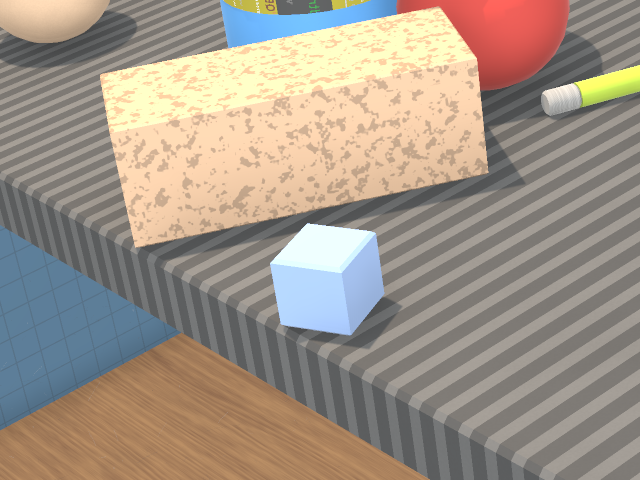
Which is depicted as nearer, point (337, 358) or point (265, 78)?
point (337, 358)

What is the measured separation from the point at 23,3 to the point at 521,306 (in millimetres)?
329

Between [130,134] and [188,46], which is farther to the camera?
[188,46]

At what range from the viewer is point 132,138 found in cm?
59.2

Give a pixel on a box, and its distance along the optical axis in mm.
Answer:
(294, 125), 601 mm

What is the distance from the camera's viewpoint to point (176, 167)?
600 mm

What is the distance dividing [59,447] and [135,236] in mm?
1149

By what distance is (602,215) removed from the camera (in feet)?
1.925

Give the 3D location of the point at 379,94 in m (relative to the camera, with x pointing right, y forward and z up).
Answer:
(0.021, 0.602, 0.053)

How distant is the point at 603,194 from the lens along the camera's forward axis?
60.0 cm

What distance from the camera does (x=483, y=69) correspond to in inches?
26.02

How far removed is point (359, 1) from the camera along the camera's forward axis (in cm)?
68.5

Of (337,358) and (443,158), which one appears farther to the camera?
(443,158)

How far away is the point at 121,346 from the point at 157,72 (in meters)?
1.228

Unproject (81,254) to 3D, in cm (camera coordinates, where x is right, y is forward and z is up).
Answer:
(-9.3, 65.3, -0.6)

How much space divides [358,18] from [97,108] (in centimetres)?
12.5

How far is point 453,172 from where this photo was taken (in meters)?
0.622

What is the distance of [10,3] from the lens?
76.9cm
